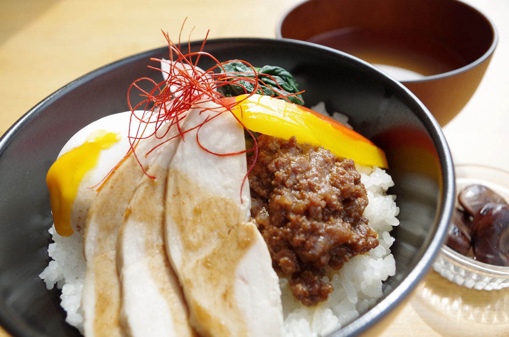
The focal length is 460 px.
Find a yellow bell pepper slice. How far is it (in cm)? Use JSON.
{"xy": [304, 127], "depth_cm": 16.2}
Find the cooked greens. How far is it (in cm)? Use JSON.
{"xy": [265, 81], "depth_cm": 18.4}
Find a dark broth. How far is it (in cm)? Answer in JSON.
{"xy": [392, 50], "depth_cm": 24.1}
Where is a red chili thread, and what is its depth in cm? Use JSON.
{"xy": [188, 96], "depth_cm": 17.8}
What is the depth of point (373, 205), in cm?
16.3
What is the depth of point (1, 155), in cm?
15.7
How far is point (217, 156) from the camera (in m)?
0.157
